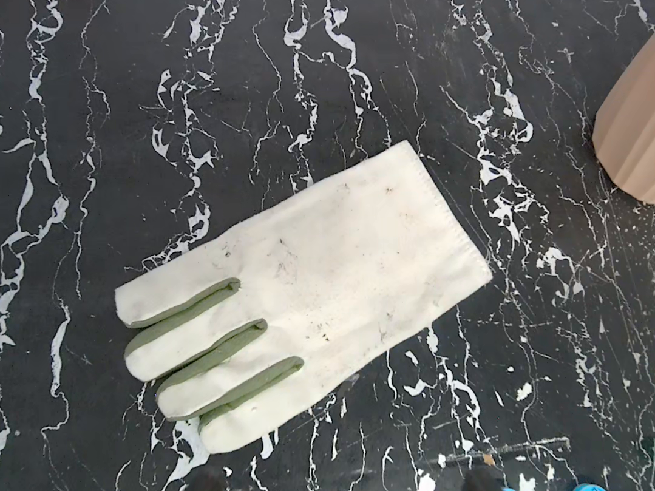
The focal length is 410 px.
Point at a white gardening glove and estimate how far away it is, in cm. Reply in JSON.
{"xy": [306, 291], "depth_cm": 29.8}
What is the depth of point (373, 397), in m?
0.29
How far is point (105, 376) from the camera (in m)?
0.28
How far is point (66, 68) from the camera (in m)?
0.34
